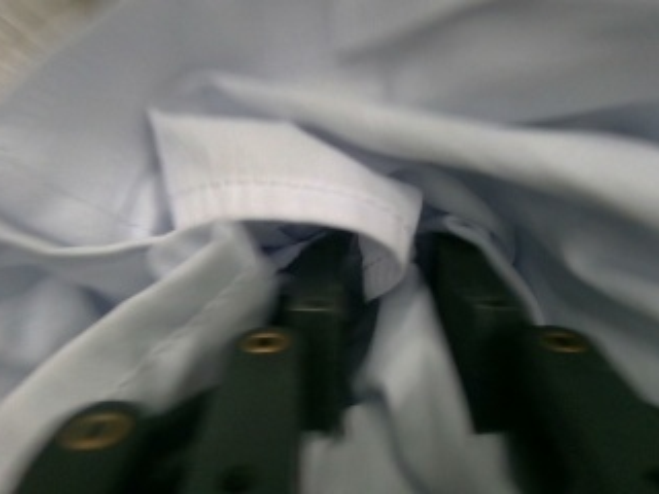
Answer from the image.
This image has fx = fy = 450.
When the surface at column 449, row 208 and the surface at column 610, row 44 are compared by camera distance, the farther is the surface at column 449, row 208.
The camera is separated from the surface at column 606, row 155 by 8 cm.
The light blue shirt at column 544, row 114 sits 9 cm from the camera.
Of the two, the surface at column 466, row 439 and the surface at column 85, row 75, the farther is the surface at column 85, row 75.
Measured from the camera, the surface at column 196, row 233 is 9 cm away.
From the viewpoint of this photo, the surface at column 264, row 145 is 9 cm away.
